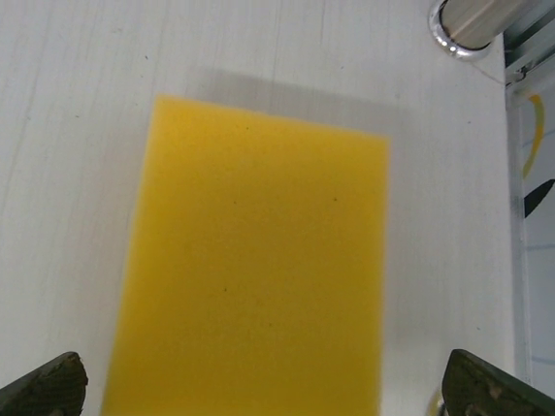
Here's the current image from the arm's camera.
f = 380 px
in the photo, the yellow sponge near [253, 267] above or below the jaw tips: above
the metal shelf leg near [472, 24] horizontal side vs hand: right
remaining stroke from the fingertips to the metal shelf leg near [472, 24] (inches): 4.0
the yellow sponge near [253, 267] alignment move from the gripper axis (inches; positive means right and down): (-0.1, -0.8)
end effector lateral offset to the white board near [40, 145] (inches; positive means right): -2.9
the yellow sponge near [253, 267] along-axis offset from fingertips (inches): 0.7
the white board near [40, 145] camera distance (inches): 4.8
